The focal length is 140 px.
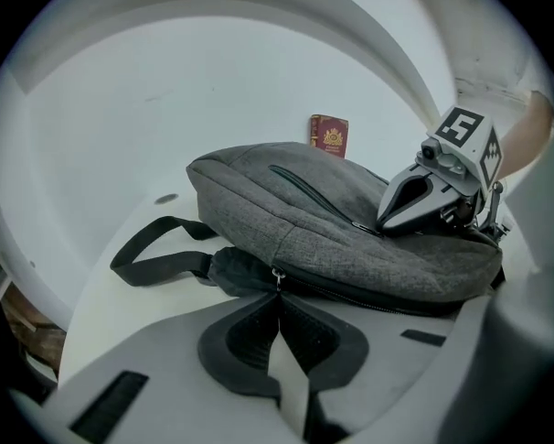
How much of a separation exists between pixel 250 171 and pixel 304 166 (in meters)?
0.07

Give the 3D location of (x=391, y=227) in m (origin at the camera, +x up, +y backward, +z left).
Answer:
(-0.006, -0.141, -0.141)

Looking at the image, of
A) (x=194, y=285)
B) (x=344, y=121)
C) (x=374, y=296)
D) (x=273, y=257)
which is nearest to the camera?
(x=374, y=296)

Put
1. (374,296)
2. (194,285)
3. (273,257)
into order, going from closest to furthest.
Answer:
(374,296) < (273,257) < (194,285)

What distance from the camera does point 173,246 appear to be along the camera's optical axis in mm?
168

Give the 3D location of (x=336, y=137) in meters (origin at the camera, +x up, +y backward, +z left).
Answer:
(0.343, -0.486, -0.242)

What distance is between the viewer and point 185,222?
0.553 feet

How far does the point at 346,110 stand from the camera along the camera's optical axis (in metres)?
0.49

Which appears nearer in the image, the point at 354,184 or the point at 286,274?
the point at 286,274

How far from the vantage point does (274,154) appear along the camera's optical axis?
186 millimetres

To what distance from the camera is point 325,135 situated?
470 mm

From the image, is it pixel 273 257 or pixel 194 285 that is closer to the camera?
pixel 273 257

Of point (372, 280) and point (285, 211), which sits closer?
point (372, 280)

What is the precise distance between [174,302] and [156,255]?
8.5 cm

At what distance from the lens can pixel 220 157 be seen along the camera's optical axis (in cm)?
17.1

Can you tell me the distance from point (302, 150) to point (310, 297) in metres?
0.20

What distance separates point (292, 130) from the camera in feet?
1.50

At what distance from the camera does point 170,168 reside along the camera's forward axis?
354 mm

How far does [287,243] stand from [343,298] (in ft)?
0.19

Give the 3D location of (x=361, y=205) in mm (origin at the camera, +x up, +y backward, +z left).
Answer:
(24, -175, -118)

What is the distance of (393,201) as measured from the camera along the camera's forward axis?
149 millimetres

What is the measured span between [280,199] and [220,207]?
0.06 m

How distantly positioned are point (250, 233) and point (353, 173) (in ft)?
0.71
